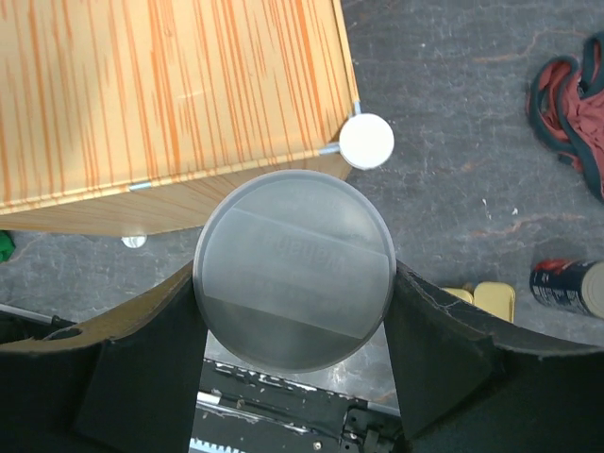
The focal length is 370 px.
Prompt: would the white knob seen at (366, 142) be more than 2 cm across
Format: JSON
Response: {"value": true}

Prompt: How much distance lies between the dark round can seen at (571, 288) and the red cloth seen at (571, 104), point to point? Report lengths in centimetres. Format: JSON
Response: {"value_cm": 26.7}

